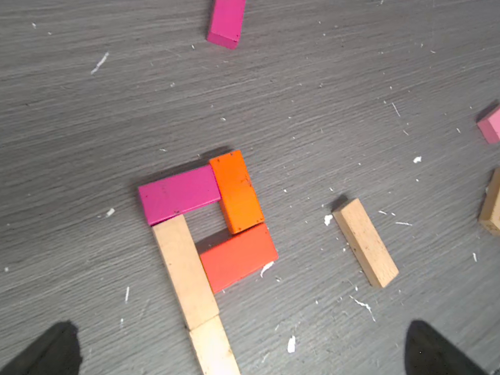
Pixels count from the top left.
Q1. Which direction, left or right, aligns the end effector with the magenta block near 179,194?
A1. With the gripper as reference, the magenta block near 179,194 sits to the left.

Q2. How far in the gripper's pointing direction does the magenta block near 179,194 lie beyond the fingertips? Give it in centimeters. Roughly is fine.
A2. The forward distance from the fingertips along the gripper's axis to the magenta block near 179,194 is 16 centimetres.

Q3. Is the red block near 246,253 leftwards compared to the claw? True or false?
A3. False

Q4. Would moving the gripper 20 centimetres in its pointing direction leave it still before the red block near 246,253? True or false?
A4. False

Q5. how far is the tan block near 353,221 in front of gripper along the direction its pointing
Give it in centimeters. Roughly is fine.
A5. The forward distance from the fingertips along the gripper's axis to the tan block near 353,221 is 19 centimetres.

Q6. In this picture, the tan block near 353,221 is left of the gripper or right?
A6. The tan block near 353,221 lies to the gripper's right.

